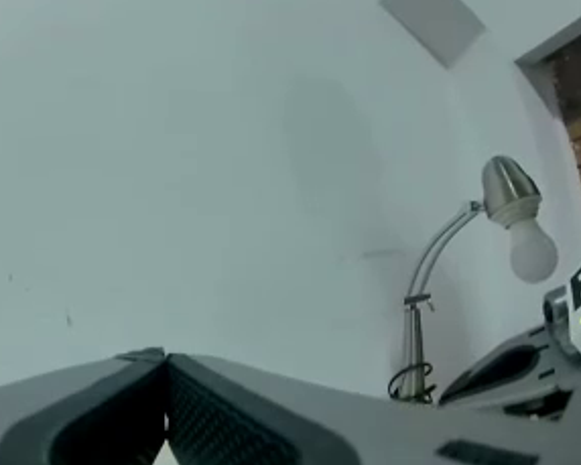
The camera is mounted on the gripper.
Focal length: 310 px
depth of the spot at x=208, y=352 38.4 cm
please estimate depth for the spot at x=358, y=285 50.9 cm
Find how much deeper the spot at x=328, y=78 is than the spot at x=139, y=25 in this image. 15.8 cm
